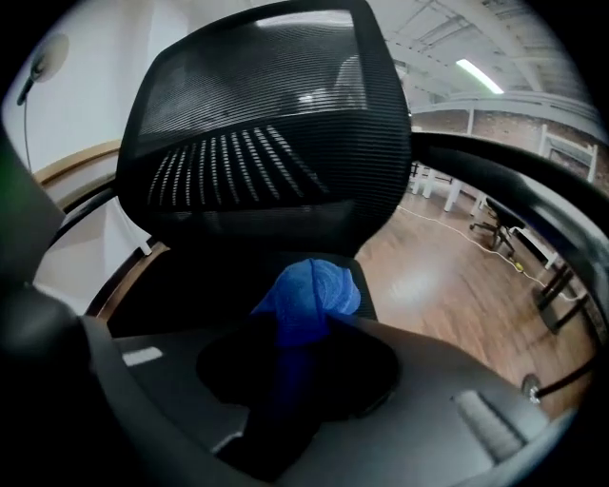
**Question:** What's the depth of the spot at pixel (276, 224) in this frame?
**Answer:** ~223 mm

**Question:** What's the depth of the spot at pixel (234, 170) in this frame?
**Answer:** ~174 mm

**Question:** What's the depth of the spot at pixel (418, 197) in this frame?
**Answer:** ~1948 mm

**Question:** What's the depth of the spot at pixel (261, 142) in this frame?
**Answer:** ~152 mm

**Question:** What's the depth of the spot at pixel (334, 228) in this frame?
**Answer:** ~209 mm

**Question:** What's the depth of the spot at pixel (383, 264) in this frame?
**Answer:** ~871 mm

**Question:** How much distance separates the camera from the spot at pixel (253, 132)?
**Answer:** ~148 mm

